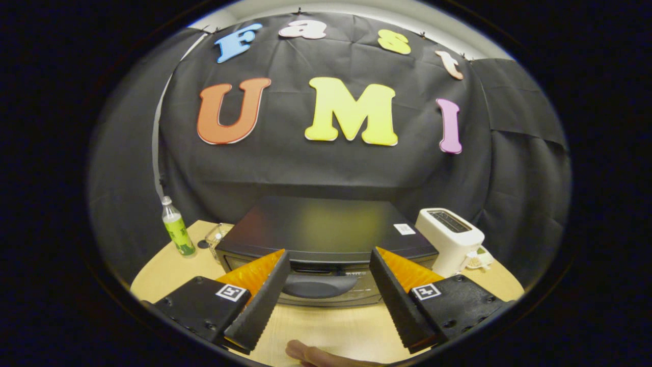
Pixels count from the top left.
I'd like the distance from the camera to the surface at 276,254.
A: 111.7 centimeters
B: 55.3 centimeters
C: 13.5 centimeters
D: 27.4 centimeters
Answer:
C
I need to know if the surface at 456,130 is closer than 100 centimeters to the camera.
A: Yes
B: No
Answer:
A
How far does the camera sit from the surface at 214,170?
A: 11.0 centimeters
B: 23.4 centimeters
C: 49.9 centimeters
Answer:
C
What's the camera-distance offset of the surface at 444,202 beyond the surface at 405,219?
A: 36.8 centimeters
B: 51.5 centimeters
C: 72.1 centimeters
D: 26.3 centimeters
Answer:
A
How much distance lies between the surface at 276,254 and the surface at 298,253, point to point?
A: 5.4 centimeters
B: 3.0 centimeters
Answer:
A
